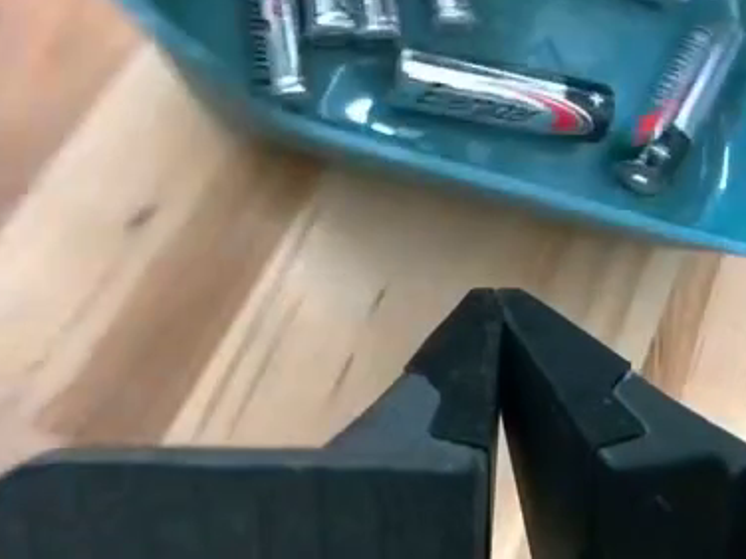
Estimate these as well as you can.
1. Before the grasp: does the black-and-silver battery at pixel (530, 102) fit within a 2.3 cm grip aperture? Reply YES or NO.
YES
